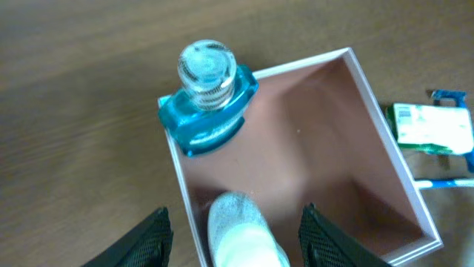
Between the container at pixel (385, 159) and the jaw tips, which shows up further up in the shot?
In the shot, the container at pixel (385, 159) appears further up.
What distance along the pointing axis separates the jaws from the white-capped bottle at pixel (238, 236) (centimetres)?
I'd say 4.3cm.
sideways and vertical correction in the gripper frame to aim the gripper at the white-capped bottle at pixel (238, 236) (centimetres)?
Shift 0.2cm to the right and 5.9cm down.
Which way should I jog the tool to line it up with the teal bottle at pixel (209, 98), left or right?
Hmm, left.
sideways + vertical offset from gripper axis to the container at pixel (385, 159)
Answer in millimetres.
Go 146mm to the right and 54mm down.
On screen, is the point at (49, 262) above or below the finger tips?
In the image, the point at (49, 262) is below the finger tips.
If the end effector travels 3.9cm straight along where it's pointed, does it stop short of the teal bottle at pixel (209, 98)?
yes
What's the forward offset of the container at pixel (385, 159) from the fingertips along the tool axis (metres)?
0.129m from the fingertips.
